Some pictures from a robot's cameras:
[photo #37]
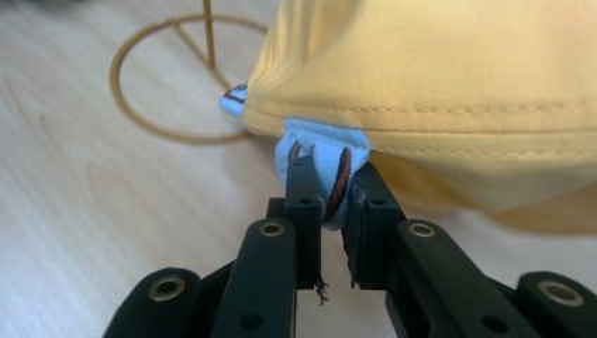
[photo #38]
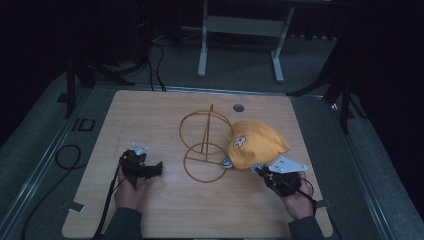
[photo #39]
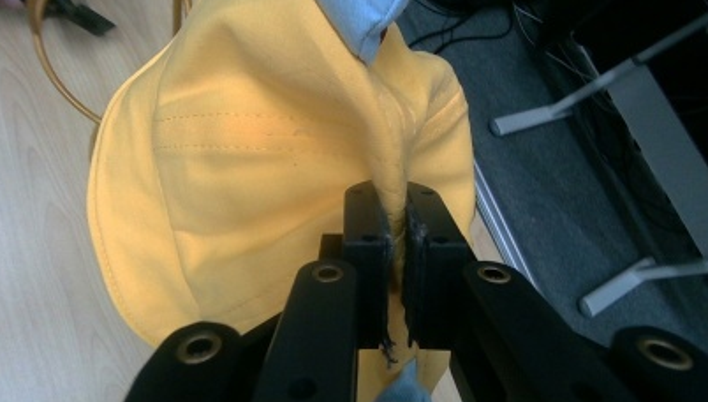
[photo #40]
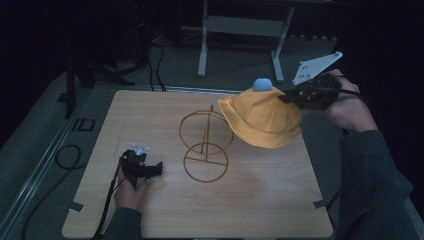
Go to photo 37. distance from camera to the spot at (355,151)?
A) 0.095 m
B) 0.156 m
A)
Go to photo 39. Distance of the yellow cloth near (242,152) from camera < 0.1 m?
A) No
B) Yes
A)
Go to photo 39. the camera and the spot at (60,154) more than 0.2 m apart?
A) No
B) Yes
B)
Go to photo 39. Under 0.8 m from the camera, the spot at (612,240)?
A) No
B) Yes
A)
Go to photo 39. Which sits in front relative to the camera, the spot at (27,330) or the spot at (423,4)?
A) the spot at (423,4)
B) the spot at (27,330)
B)
